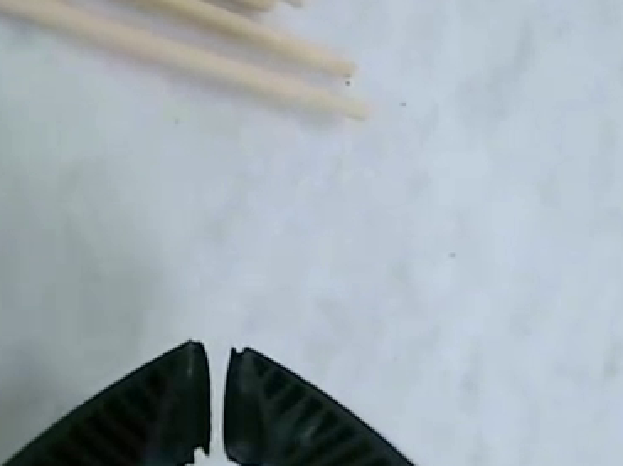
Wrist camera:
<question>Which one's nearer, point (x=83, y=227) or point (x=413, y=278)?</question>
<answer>point (x=83, y=227)</answer>
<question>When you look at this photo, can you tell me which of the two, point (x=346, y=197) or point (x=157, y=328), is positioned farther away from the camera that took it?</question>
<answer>point (x=346, y=197)</answer>
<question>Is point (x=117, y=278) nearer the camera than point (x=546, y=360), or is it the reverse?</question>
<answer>point (x=117, y=278)</answer>
